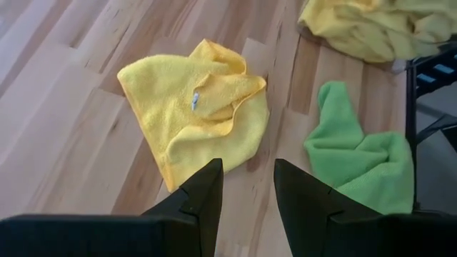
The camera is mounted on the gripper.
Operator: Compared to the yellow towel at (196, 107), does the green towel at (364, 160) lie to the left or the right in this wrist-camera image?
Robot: right
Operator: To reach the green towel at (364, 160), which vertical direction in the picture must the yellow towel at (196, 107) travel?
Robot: down
